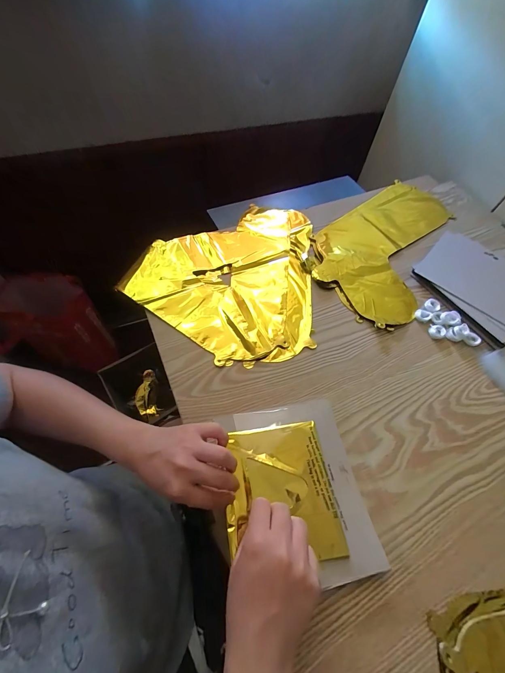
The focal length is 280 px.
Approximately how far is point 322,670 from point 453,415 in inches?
13.12

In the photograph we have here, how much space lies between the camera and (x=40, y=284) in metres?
0.92

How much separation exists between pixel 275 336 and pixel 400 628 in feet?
1.16

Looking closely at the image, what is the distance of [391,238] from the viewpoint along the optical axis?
1.935 feet

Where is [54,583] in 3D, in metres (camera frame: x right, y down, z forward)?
(-0.152, 0.189, 0.212)

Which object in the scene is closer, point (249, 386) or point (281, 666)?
point (281, 666)

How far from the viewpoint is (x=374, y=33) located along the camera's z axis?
0.88 meters

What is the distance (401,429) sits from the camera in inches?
15.10

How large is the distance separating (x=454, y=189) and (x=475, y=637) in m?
0.86

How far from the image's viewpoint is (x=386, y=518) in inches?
12.96

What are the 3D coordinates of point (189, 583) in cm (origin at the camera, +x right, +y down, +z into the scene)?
(-8.9, 34.8, 39.1)

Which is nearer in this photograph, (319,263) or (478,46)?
(319,263)

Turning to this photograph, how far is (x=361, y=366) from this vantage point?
0.43m

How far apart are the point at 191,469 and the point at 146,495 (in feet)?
0.68

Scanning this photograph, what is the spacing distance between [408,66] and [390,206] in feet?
1.73

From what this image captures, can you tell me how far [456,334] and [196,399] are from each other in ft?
1.44

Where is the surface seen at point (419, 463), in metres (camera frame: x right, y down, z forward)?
(0.220, 0.166, 0.363)

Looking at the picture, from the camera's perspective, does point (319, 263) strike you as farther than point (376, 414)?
Yes

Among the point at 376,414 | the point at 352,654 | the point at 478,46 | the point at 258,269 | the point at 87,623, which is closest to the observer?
the point at 87,623

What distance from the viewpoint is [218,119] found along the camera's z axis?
100.7cm

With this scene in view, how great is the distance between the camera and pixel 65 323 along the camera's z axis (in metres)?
0.97

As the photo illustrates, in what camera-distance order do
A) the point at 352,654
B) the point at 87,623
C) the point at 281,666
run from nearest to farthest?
1. the point at 281,666
2. the point at 87,623
3. the point at 352,654

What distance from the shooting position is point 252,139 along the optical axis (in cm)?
91.9
